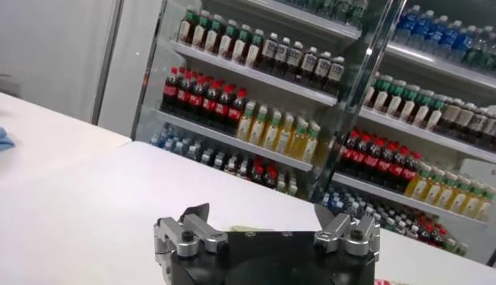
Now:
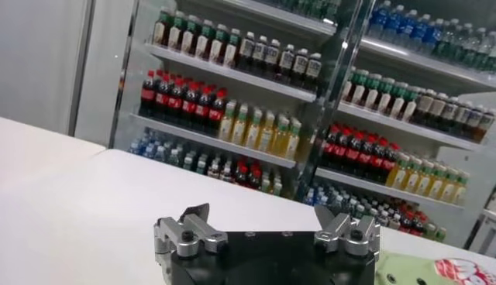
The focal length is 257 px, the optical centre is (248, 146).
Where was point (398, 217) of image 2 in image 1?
[416, 228]
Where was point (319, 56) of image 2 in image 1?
[342, 59]
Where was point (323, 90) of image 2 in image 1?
[345, 95]
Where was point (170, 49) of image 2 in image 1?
[193, 47]
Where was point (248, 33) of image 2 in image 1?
[271, 34]
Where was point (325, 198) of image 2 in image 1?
[341, 204]
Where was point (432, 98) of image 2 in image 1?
[459, 108]
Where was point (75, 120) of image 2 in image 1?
[98, 112]
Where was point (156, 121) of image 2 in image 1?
[177, 117]
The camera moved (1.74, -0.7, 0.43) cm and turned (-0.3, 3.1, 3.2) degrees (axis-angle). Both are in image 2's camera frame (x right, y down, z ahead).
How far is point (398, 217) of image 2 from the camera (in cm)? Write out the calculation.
Match in image 1: (416, 228)
Lens distortion: small
Corrected for the turn = (416, 228) rotated by (0.3, -3.1, -3.2) degrees = (401, 215)
Parallax in x = 401 - 398 = 3 px, too small to triangulate
Estimated depth: about 143.1 cm
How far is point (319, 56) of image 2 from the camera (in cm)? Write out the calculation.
Match in image 1: (342, 59)
Lens distortion: small
Corrected for the turn = (342, 59) rotated by (0.3, -3.1, -3.2) degrees = (322, 54)
Parallax in x = 322 - 319 = 3 px, too small to triangulate
Estimated depth: about 131.5 cm
